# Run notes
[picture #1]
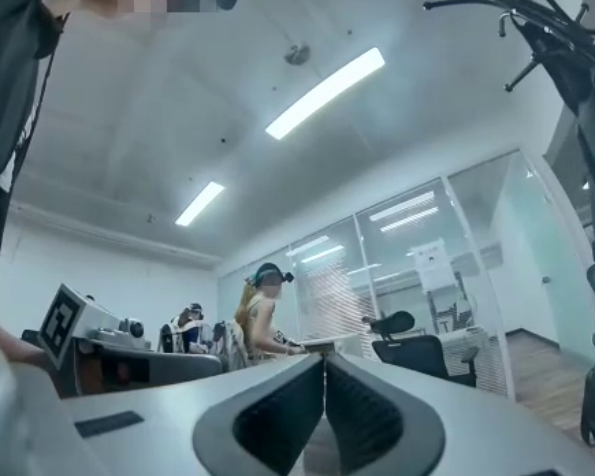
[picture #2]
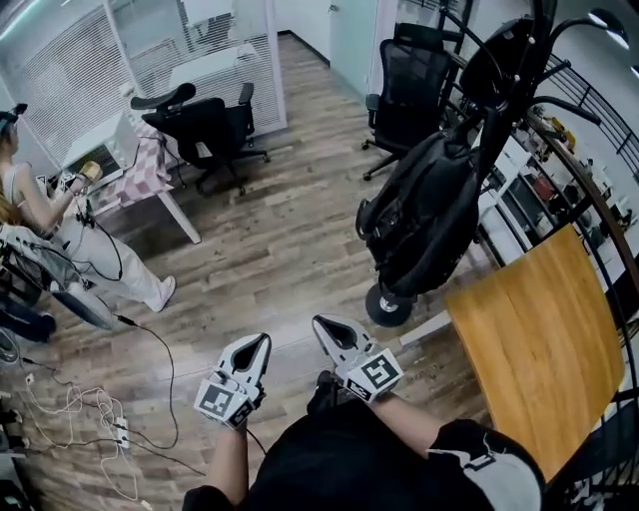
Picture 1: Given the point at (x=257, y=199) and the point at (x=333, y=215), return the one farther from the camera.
The point at (x=257, y=199).
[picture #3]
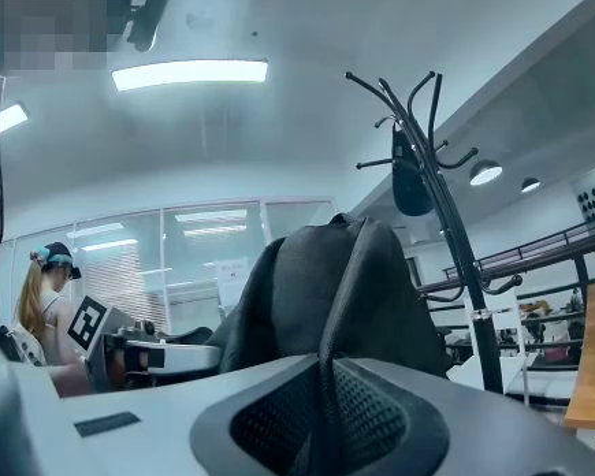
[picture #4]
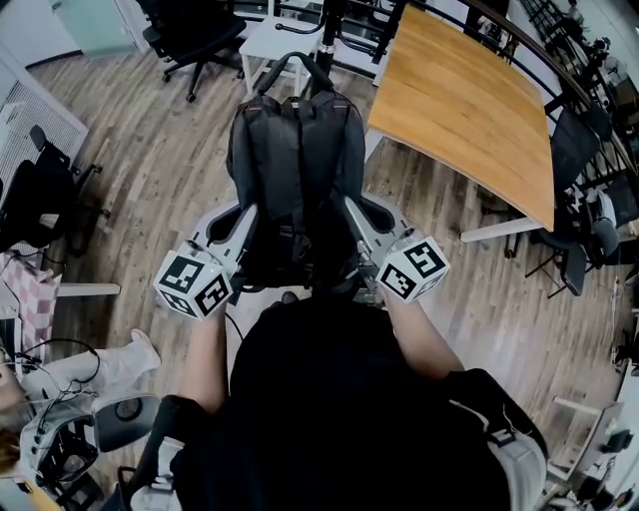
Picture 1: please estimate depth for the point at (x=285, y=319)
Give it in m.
~2.77 metres.
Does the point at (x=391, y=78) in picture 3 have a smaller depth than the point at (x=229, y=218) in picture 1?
Yes.
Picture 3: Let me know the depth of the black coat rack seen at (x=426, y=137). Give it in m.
~0.47 metres.
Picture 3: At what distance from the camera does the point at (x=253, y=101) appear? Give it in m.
~2.14 metres.
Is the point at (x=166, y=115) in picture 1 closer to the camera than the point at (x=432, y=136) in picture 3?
No.
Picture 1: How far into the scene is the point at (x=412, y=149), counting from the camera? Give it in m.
~2.13 metres.
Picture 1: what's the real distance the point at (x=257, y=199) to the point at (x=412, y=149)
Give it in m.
~2.51 metres.
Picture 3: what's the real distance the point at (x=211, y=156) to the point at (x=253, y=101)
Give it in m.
~0.79 metres.
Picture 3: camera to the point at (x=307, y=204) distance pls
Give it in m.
~2.57 metres.
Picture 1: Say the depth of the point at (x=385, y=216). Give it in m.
~2.26 metres.
